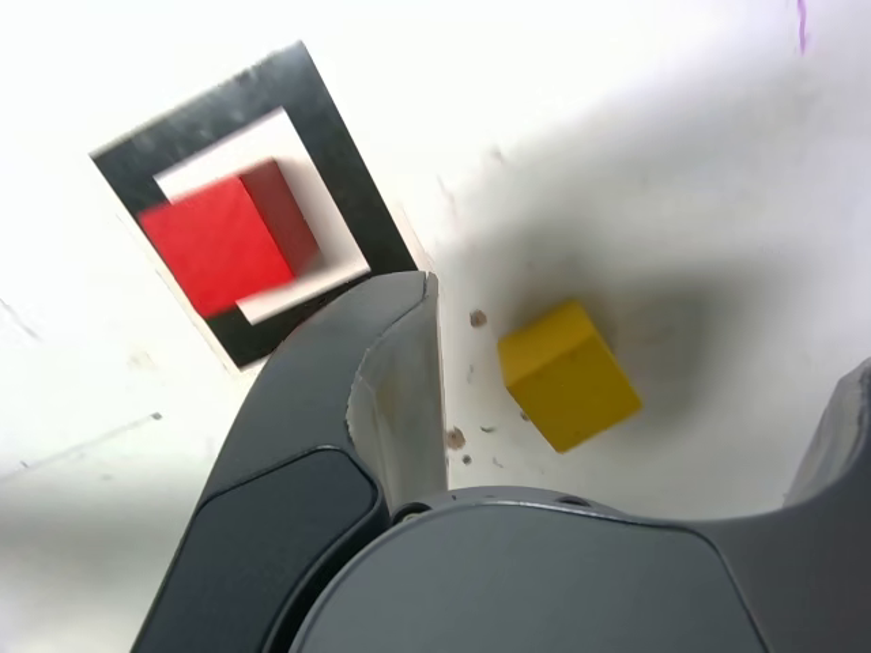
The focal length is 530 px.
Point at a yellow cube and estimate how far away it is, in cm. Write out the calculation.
Position in the image: (564, 377)
Endpoints: (530, 324), (596, 432)
Size in pixels = sqrt((596 - 530)^2 + (432 - 324)^2) = 127 px
Physical size ≈ 5.2 cm
Distance = focal length * physical size / size in pixels = 530 * 5.2 / 127 = 21.7 cm
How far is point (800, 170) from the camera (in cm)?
20.7
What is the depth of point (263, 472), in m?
0.072
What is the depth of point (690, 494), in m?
0.277
